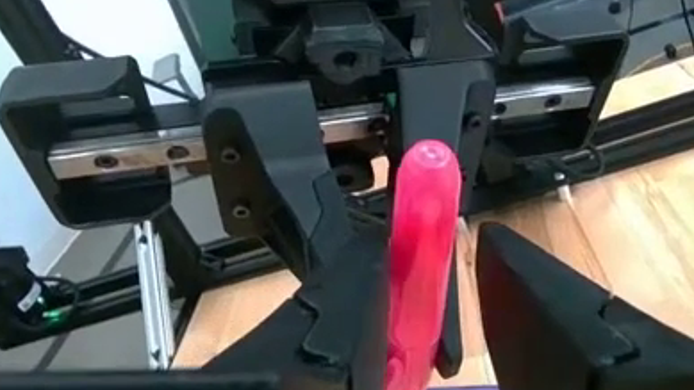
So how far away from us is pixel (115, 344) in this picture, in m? approximately 0.687 m
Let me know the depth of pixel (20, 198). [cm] approximately 303.8 cm
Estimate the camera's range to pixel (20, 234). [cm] approximately 303.2 cm
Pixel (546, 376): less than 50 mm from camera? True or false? false
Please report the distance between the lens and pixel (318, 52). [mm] approximately 163 mm
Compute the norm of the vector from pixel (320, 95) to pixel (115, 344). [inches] approximately 23.8 in
